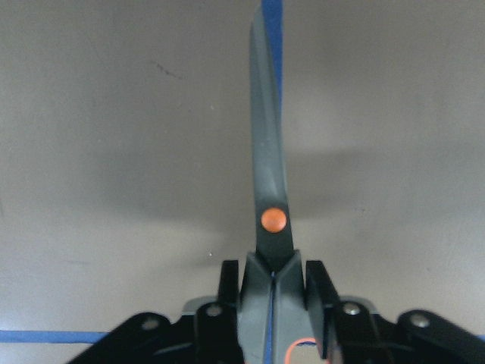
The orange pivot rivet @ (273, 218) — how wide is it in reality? 0.4 in
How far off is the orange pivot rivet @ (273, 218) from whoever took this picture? 5.5 in
